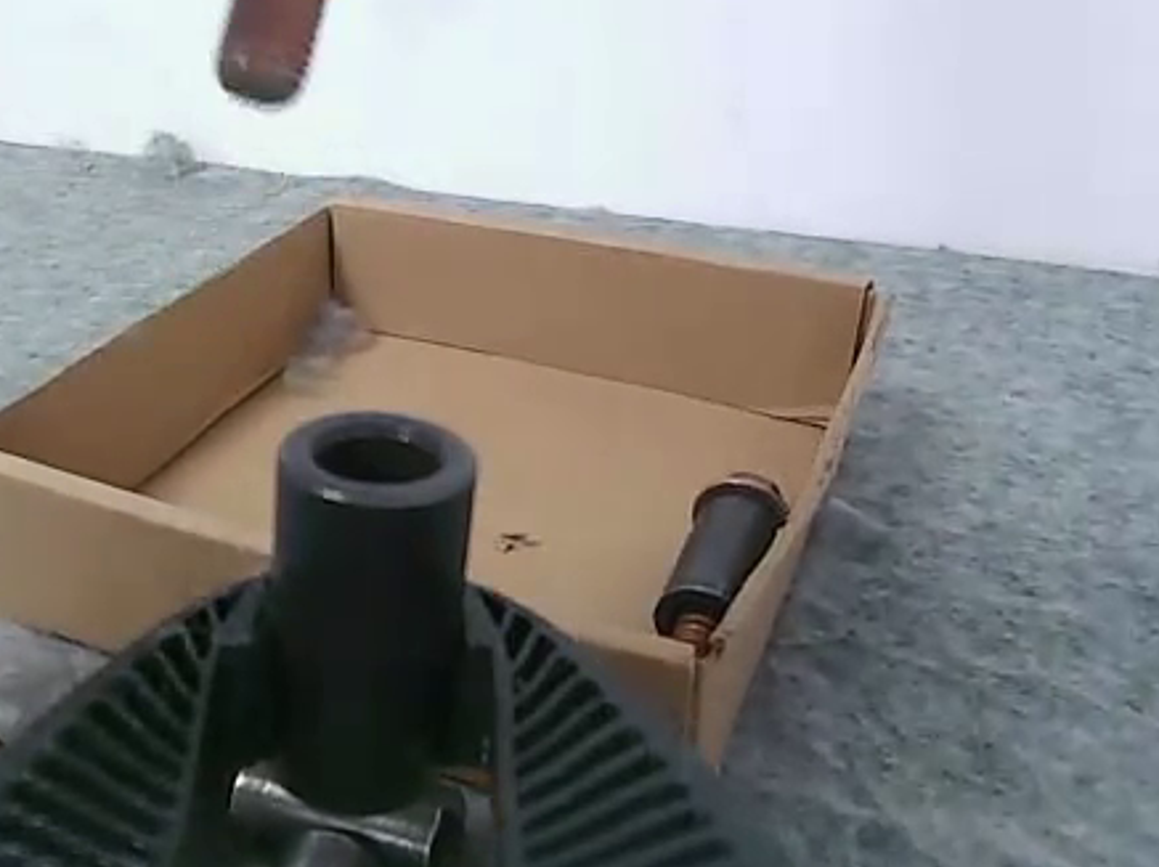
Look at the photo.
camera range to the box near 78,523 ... 8.4 inches.
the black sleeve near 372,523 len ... 1.6 inches.
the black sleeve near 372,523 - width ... 0.7 inches.
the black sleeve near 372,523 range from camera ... 4.1 inches.
